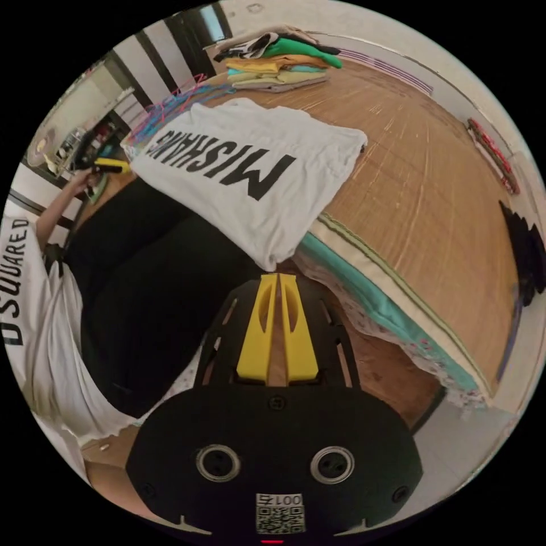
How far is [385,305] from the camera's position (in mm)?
201

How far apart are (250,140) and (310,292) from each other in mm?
269

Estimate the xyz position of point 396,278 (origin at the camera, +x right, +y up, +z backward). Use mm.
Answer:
(177, -2, -189)

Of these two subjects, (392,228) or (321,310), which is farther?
(392,228)

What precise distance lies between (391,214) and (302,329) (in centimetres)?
24.7

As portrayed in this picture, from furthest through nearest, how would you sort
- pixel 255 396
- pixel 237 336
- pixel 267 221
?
pixel 267 221 → pixel 237 336 → pixel 255 396

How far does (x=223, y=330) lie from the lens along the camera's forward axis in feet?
0.245

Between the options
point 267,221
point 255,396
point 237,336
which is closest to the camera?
point 255,396

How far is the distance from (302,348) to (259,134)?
12.19 inches

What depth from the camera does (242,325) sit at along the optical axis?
0.077m

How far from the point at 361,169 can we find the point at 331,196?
0.116m

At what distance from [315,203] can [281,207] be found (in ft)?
0.144

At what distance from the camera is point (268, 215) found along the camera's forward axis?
179 millimetres

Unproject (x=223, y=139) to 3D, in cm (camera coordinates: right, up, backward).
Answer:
(-8.7, 24.5, -21.0)

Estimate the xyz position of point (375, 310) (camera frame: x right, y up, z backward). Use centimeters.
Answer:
(15.9, -5.1, -21.4)

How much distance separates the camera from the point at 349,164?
19.1 cm

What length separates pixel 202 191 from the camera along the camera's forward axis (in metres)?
0.186

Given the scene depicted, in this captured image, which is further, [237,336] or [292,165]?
[292,165]

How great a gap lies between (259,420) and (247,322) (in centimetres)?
4.7

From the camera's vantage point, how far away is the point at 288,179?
183 mm

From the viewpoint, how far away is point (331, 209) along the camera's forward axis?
0.206 meters

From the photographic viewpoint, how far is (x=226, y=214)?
0.594ft

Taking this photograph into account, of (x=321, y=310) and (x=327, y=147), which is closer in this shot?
(x=321, y=310)
